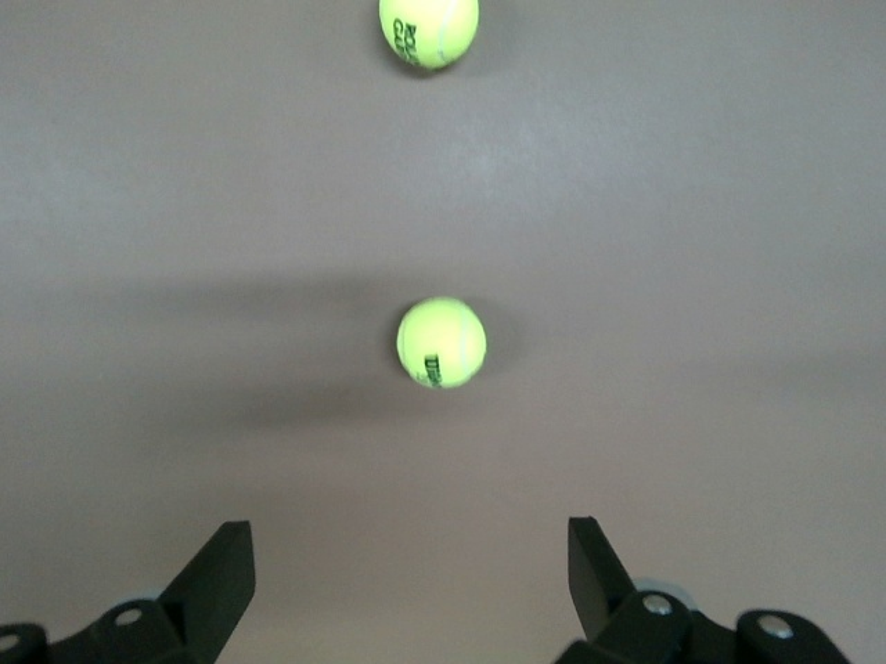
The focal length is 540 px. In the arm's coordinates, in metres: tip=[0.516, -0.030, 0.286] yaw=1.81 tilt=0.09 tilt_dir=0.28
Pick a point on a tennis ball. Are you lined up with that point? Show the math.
Tennis ball: pixel (440, 338)
Going straight down, the gripper lands at: (426, 351)
Offset right in the image ~ 0.011 m
Offset up in the image ~ 0.010 m
Image right, in the arm's axes = (cos(yaw), sin(yaw)) = (cos(1.81), sin(1.81)) = (-0.237, 0.972)
Image up, in the arm's axes = (-sin(yaw), cos(yaw)) = (-0.972, -0.237)
Move = offset right * image right + offset up * image up = 0.011 * (-0.237, 0.972) + 0.010 * (-0.972, -0.237) = (-0.012, 0.008) m
New position = tip + move = (0.516, -0.030) + (-0.012, 0.008) = (0.504, -0.022) m
Length of the move = sqrt((-0.012)**2 + 0.008**2) = 0.014 m
Lined up (within 0.02 m)? 0.014 < 0.02, so yes
